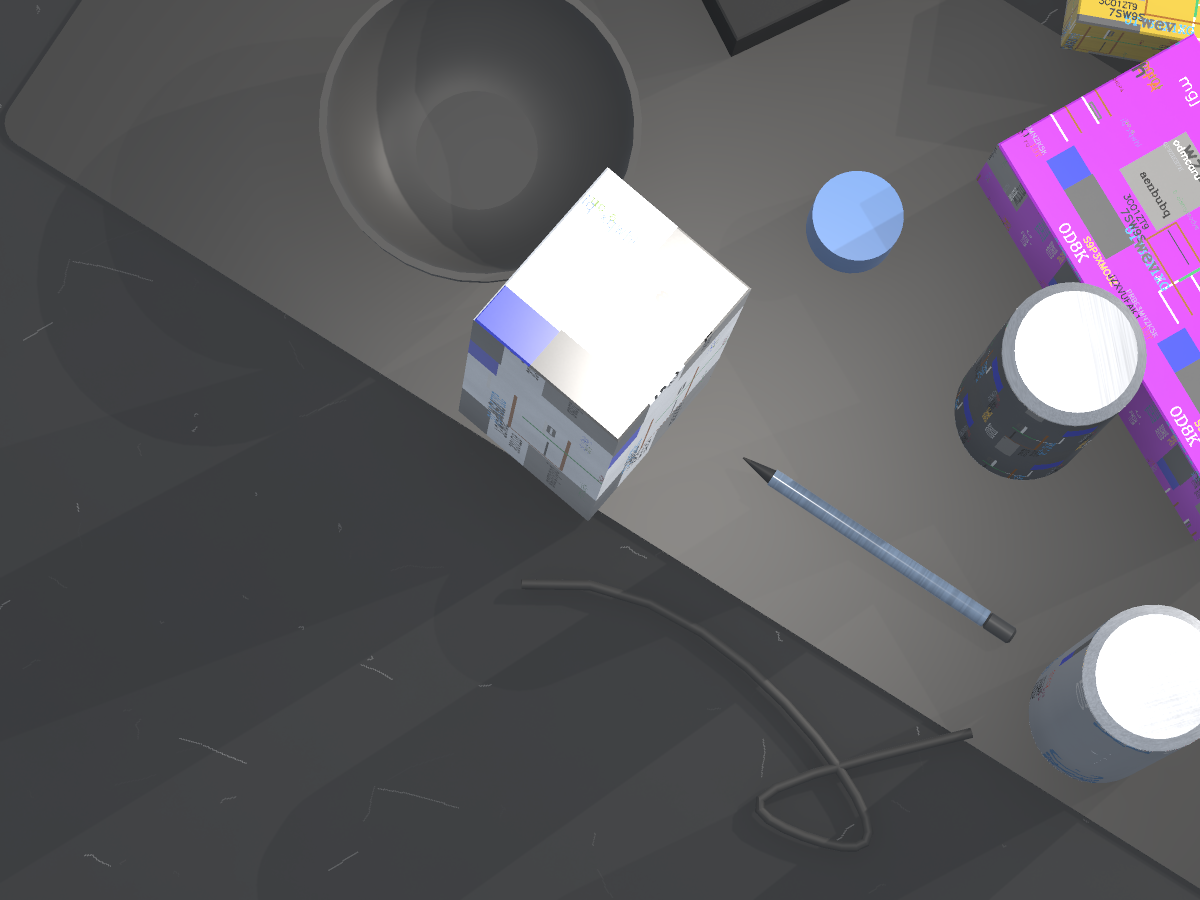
Q: the camera and the spot at pixel (x=436, y=122) more than 3.2 m apart? Return a boolean.
A: false
Q: Looking at this photo, what's the depth of the pen seen at (x=885, y=552)? (Unit: metres)
A: 1.73 m
Q: Judging from the image, how far is the can seen at (x=1120, y=696) from the spot at pixel (x=183, y=45)? (Unit: metres)
A: 0.46 m
Q: Is the gap between the camera and the can seen at (x=1120, y=696) smaller than 2.1 m? Return a boolean.
A: true
